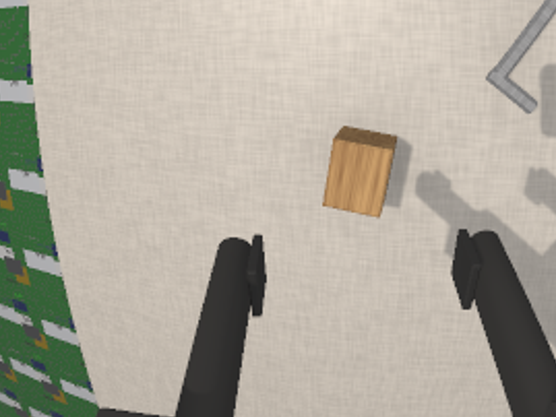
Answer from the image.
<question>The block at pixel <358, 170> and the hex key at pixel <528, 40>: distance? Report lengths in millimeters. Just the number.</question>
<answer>115</answer>
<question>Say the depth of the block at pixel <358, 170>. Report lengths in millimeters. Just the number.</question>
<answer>256</answer>
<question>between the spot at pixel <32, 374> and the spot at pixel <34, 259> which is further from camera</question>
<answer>spot at pixel <32, 374></answer>
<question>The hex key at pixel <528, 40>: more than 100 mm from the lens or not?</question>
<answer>Yes.</answer>
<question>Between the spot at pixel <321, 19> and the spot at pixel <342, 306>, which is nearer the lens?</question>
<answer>spot at pixel <321, 19></answer>
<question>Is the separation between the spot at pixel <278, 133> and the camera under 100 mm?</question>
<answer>No.</answer>
